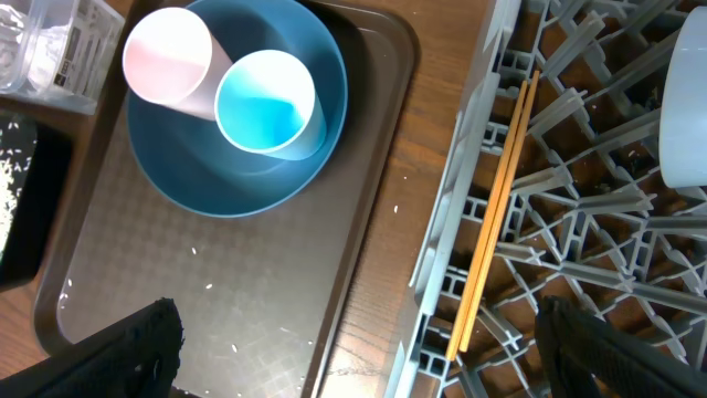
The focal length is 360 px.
When the glossy blue plate seen at (224, 181) and the chopstick seen at (499, 217) are compared, the object farther from the robot's fingertips is the glossy blue plate.
With respect to the chopstick seen at (499, 217), the brown tray seen at (254, 271) is positioned to the left in the frame.
